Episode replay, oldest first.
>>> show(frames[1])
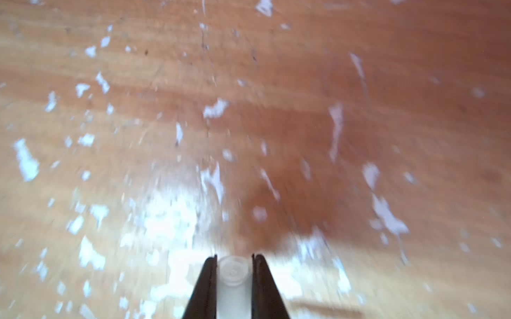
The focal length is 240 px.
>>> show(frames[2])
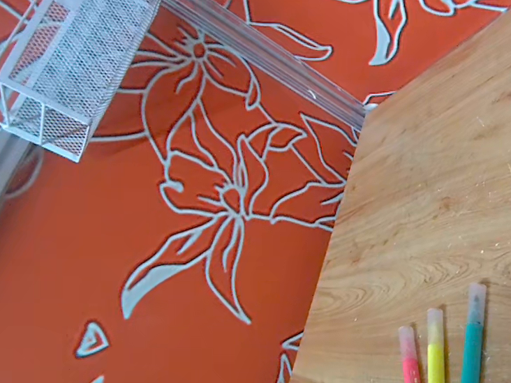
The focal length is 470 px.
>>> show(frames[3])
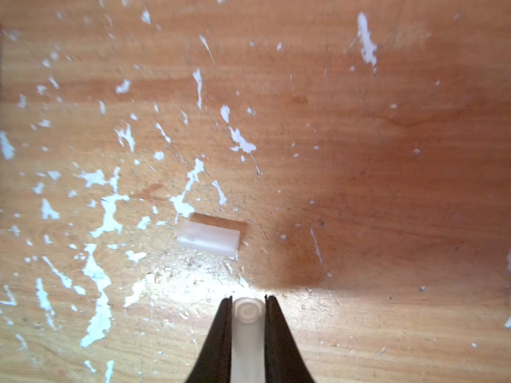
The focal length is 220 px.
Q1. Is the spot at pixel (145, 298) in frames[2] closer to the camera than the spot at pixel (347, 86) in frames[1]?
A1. No

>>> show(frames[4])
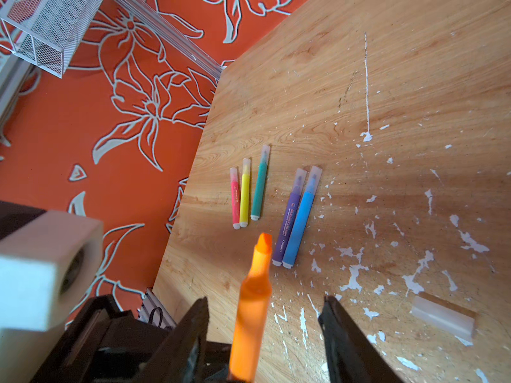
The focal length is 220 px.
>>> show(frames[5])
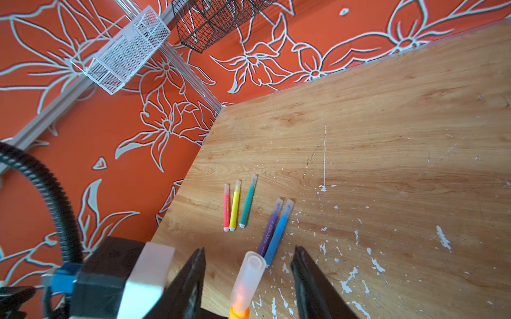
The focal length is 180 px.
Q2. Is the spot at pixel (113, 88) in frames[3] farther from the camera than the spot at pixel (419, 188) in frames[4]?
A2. No

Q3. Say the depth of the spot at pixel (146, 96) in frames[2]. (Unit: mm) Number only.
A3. 785

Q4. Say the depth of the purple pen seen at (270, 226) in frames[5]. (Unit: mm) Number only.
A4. 387

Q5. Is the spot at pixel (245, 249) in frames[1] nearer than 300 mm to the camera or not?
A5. Yes

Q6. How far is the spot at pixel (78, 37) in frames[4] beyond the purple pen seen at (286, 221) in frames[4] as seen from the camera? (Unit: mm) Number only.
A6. 190

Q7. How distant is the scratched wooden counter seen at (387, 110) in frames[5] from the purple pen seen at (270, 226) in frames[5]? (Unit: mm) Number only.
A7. 345

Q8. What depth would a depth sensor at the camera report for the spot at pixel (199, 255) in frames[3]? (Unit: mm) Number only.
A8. 142

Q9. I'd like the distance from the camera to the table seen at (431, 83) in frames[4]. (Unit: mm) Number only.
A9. 221

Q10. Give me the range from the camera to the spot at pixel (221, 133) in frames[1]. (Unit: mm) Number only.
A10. 105

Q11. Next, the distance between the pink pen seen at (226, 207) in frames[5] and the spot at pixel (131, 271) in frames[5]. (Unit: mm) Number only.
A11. 396

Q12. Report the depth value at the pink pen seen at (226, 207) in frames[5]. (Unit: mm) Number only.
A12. 493

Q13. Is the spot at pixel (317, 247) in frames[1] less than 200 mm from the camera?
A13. Yes

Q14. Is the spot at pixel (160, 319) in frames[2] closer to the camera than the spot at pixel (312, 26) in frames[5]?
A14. No

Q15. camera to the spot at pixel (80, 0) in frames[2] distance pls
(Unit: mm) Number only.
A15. 618

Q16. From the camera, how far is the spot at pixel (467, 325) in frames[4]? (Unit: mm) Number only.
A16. 150

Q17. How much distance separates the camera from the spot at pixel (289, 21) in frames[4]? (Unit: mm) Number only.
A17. 513

